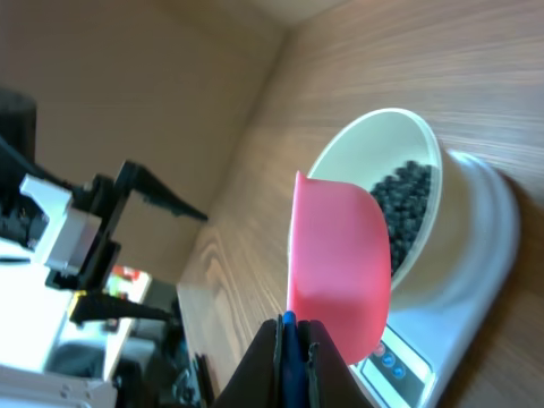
Estimate how far the pink scoop sits to the left or right of the gripper tips.
0.6 inches to the right
Give the two-axis move, ignoring depth, that centers the gripper on the scale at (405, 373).
1. 3.5 inches to the right / 6.9 inches up
2. 3.5 inches to the right / 6.9 inches down
3. 3.5 inches to the left / 6.9 inches down
4. 3.5 inches to the left / 6.9 inches up
2
In the picture from the camera on the wrist, what's the up/down difference between the pink scoop and the gripper's direction line?
0.1 inches up
fingertips to the pink scoop, forward component along the gripper's axis only?
1. 0.8 inches
2. 1.9 inches
3. 1.2 inches
4. 2.9 inches
3
